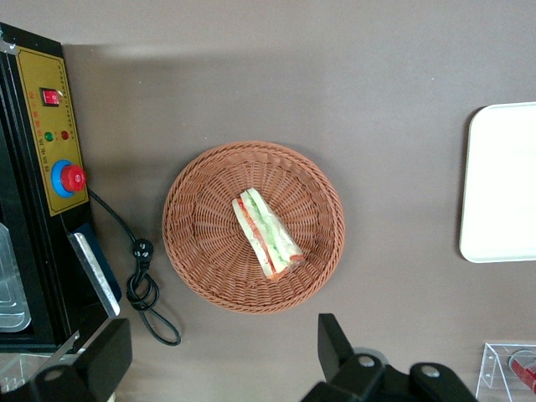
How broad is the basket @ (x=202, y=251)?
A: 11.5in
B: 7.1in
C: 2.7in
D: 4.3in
A
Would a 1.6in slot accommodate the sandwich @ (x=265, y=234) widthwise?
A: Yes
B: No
B
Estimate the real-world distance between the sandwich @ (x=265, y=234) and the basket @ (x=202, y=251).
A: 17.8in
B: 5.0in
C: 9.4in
B
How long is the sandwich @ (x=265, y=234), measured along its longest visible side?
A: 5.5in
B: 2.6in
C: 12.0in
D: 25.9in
A
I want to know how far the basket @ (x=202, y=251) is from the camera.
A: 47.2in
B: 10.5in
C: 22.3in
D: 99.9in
C
